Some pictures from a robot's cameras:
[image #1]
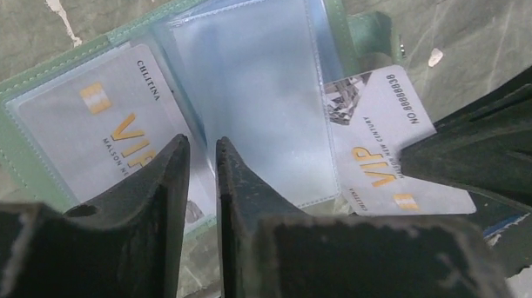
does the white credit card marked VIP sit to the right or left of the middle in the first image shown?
Right.

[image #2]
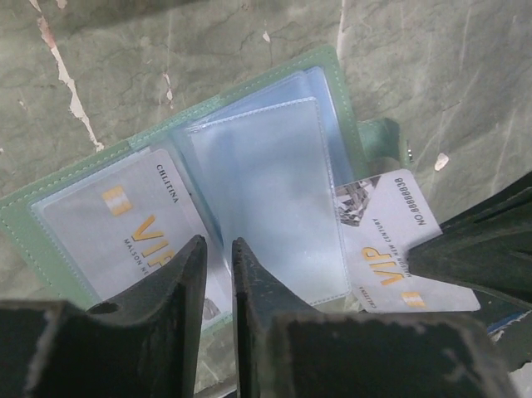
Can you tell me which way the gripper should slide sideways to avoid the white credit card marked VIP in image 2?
Left.

